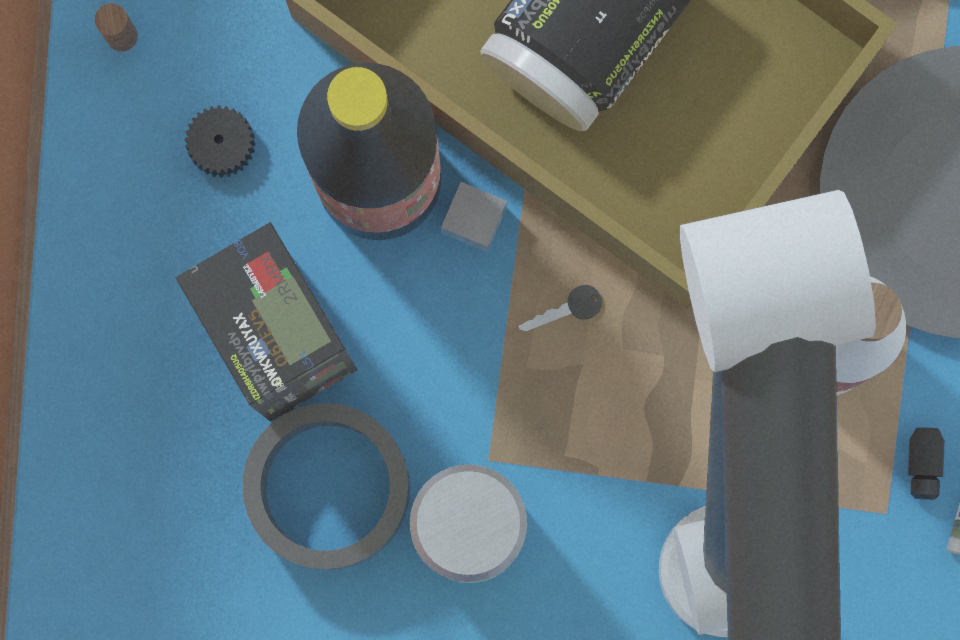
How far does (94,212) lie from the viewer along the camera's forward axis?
1.826 metres

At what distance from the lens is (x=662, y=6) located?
5.781 ft

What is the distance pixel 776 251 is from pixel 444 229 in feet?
2.067

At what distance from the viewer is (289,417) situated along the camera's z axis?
5.795 ft

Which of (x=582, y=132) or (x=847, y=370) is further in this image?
(x=582, y=132)

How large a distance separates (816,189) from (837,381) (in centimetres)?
17.1

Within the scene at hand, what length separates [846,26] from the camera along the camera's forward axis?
1809mm

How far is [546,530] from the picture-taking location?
1.808 m

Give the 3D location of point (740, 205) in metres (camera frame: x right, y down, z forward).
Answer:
(0.158, -0.069, 1.821)

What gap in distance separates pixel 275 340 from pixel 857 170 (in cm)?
38.7

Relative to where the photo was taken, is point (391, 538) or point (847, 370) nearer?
point (847, 370)

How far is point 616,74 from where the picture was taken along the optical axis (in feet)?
5.779

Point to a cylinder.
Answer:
(116,27)

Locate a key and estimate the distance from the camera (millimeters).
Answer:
(573, 306), 1816 millimeters

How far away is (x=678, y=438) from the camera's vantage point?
1812 mm

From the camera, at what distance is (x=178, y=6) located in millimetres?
1838

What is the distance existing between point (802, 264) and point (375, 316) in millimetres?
665

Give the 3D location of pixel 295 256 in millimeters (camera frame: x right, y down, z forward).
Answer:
(-112, -39, 1823)
